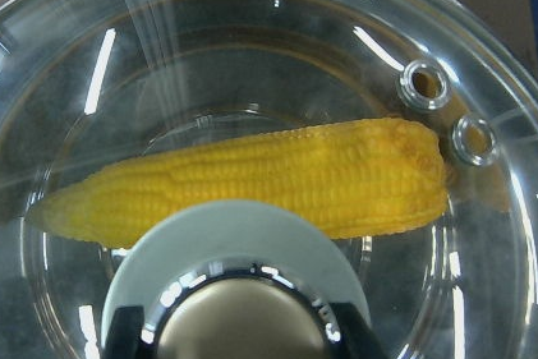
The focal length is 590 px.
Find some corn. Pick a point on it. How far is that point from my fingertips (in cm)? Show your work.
Where the fingertips would meet: pixel (234, 336), depth ≈ 16.0 cm
Corn: pixel (367, 176), depth ≈ 23.3 cm
Ahead = object depth − fingertip depth = 23.3 − 16.0 = 7.3 cm
Right of the fingertips ≈ 5.8 cm
Down from the fingertips ≈ -3.5 cm
Straight-line distance = √(ahead² + right² + down²) = √(7.3² + 5.8² + (-3.5)²) = 10.0 cm
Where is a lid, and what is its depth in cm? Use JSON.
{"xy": [184, 41], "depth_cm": 23.9}
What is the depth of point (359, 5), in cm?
21.6
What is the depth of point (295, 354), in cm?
12.8
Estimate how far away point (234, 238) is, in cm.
15.2
